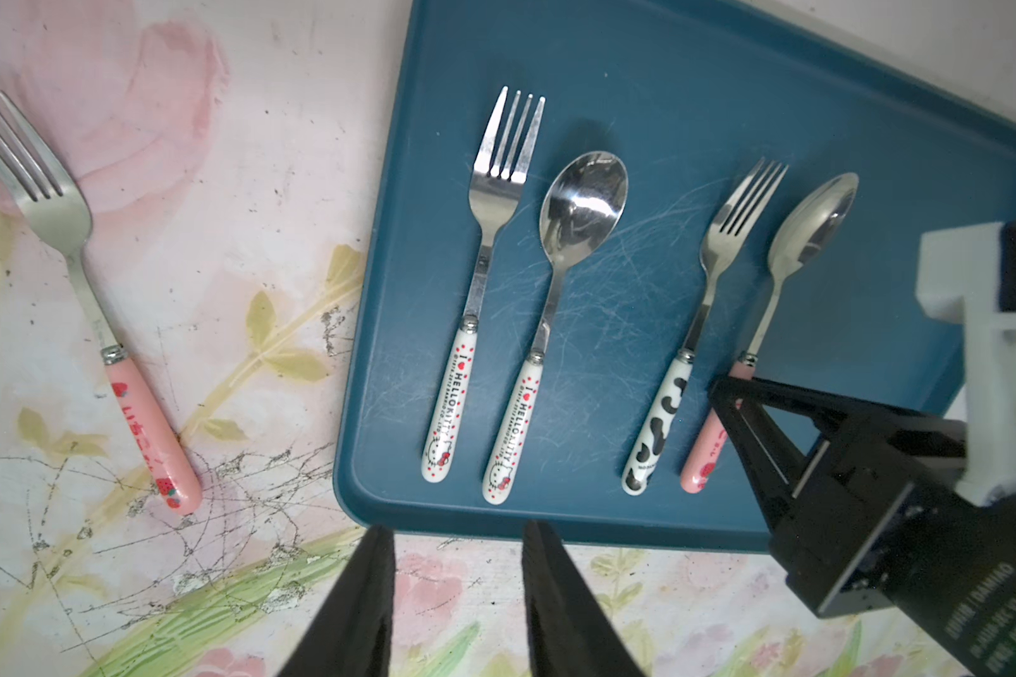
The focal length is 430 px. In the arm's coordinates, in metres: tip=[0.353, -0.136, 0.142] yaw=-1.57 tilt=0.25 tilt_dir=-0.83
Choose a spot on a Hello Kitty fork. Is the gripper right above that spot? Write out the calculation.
Hello Kitty fork: at (489, 200)
Where the gripper would land: (414, 342)
Error right in the image ≈ 0.034 m
Error up in the image ≈ 0.064 m
Image right, in the arm's axes = (cos(yaw), sin(yaw)) = (cos(-1.57), sin(-1.57)) = (0.001, -1.000)
Image up, in the arm's axes = (-sin(yaw), cos(yaw)) = (1.000, 0.001)
Move = error right * image right + error up * image up = 0.034 * (0.001, -1.000) + 0.064 * (1.000, 0.001) = (0.064, -0.034) m
Target = tip + move = (0.353, -0.136) + (0.064, -0.034) = (0.417, -0.170) m
Distance to move = sqrt(0.064^2 + (-0.034)^2) = 0.072 m
Lined up (within 0.02 m)? 0.072 >= 0.02, so no
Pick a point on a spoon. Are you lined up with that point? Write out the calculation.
Spoon: at (806, 233)
Where the gripper would land: (414, 342)
Error right in the image ≈ 0.194 m
Error up in the image ≈ 0.047 m
Image right, in the arm's axes = (cos(yaw), sin(yaw)) = (cos(-1.57), sin(-1.57)) = (0.001, -1.000)
Image up, in the arm's axes = (-sin(yaw), cos(yaw)) = (1.000, 0.001)
Move = error right * image right + error up * image up = 0.194 * (0.001, -1.000) + 0.047 * (1.000, 0.001) = (0.047, -0.194) m
Target = tip + move = (0.353, -0.136) + (0.047, -0.194) = (0.400, -0.330) m
Distance to move = sqrt(0.047^2 + (-0.194)^2) = 0.200 m
Lined up (within 0.02 m)? 0.200 >= 0.02, so no
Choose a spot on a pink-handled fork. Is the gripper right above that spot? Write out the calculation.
Pink-handled fork: at (57, 212)
Where the gripper would land: (414, 342)
Error right in the image ≈ -0.141 m
Error up in the image ≈ 0.061 m
Image right, in the arm's axes = (cos(yaw), sin(yaw)) = (cos(-1.57), sin(-1.57)) = (0.001, -1.000)
Image up, in the arm's axes = (-sin(yaw), cos(yaw)) = (1.000, 0.001)
Move = error right * image right + error up * image up = -0.141 * (0.001, -1.000) + 0.061 * (1.000, 0.001) = (0.061, 0.141) m
Target = tip + move = (0.353, -0.136) + (0.061, 0.141) = (0.414, 0.005) m
Distance to move = sqrt(0.061^2 + 0.141^2) = 0.154 m
Lined up (within 0.02 m)? 0.154 >= 0.02, so no
